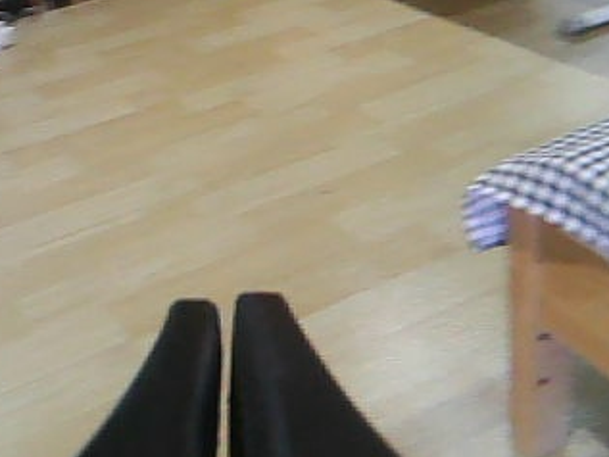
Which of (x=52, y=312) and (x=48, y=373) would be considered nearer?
(x=48, y=373)

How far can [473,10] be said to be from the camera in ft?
9.680

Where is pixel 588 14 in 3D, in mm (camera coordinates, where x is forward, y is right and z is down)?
(2761, 810, -615)

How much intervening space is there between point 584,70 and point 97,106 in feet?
4.105

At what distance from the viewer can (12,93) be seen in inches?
93.70

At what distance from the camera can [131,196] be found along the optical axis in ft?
6.174

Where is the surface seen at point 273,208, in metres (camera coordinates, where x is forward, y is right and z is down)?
(1.786, -0.057, -0.037)

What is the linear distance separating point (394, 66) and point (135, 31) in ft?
2.429

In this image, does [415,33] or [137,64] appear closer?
[137,64]

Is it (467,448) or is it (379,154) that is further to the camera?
(379,154)

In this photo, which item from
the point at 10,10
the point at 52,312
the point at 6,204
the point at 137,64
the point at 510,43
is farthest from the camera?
the point at 10,10

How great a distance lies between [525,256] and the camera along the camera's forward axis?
1199mm

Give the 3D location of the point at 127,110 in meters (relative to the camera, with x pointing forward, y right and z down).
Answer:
(2.218, -0.418, -0.278)

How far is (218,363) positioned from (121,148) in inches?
79.00

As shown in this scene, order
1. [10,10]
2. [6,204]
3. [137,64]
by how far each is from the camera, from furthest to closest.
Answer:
[10,10]
[137,64]
[6,204]

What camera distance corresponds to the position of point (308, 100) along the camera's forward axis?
2.476m

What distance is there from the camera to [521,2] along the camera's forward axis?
296.9 cm

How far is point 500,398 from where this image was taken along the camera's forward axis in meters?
1.326

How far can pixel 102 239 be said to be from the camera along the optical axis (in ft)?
5.762

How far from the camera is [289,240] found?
168.3 cm

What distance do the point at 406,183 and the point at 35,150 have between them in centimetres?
82.2

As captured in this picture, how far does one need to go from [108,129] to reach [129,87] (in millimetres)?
218

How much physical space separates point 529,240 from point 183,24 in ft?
5.619
